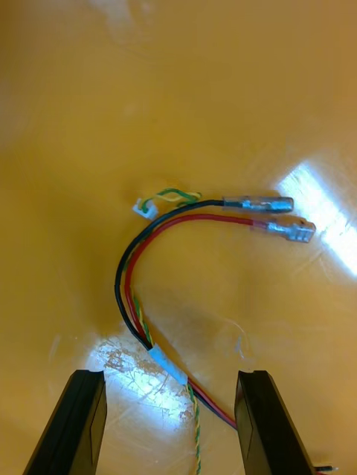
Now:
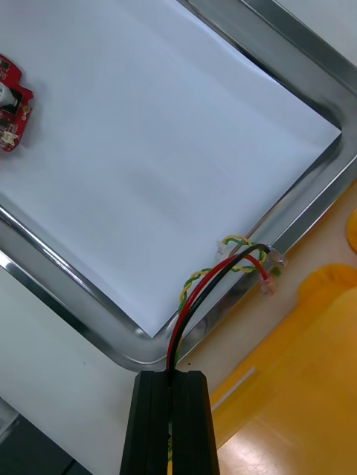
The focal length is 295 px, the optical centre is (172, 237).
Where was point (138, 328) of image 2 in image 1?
out of view
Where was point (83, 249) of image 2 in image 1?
out of view
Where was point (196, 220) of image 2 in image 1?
out of view
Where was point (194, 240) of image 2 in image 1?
out of view
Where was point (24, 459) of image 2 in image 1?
out of view
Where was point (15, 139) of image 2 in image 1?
out of view
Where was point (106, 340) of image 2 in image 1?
out of view
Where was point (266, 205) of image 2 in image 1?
out of view
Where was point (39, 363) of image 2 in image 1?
out of view
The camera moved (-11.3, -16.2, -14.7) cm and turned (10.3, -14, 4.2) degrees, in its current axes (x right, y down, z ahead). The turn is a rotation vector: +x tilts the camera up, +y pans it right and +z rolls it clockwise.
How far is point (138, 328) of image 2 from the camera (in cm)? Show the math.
Same point in image 1: out of view, so can't triangulate
Depth ≈ 25.1 cm
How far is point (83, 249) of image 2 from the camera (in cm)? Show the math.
Same point in image 1: out of view, so can't triangulate
Depth ≈ 24.9 cm
